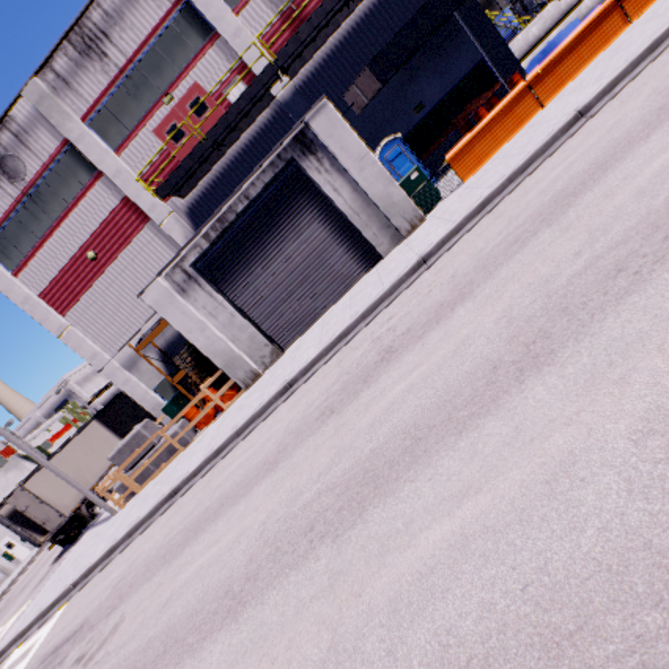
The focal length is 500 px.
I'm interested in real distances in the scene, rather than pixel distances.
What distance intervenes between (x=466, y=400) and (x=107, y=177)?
23735 millimetres

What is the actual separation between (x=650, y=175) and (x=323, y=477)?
6.44 metres

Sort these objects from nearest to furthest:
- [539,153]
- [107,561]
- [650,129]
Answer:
[650,129] → [539,153] → [107,561]

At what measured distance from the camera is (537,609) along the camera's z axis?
3084 millimetres

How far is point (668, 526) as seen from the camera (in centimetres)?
285

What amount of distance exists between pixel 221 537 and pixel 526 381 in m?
6.58

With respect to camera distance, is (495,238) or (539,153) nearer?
(495,238)

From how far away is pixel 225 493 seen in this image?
11313 millimetres

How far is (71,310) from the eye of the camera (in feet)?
88.1

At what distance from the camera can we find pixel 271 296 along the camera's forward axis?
61.0 ft

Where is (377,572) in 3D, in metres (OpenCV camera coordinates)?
(0.43, 2.37, 4.75)

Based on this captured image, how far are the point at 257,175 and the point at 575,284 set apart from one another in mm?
13106

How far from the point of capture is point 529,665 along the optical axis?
2.83 meters

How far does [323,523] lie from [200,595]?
2898 millimetres

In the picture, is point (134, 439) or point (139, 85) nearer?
point (134, 439)

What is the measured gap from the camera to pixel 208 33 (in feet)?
77.9

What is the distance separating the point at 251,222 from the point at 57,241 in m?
13.2

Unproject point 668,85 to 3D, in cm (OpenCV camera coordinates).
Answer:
(624, -457, 947)

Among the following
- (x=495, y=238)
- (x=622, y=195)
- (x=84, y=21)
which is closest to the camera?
(x=622, y=195)

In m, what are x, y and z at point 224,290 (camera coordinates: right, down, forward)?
(-3.83, -1.45, 18.56)

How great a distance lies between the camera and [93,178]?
2524 cm

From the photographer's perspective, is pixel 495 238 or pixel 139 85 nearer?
pixel 495 238

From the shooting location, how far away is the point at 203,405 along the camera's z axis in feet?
70.1
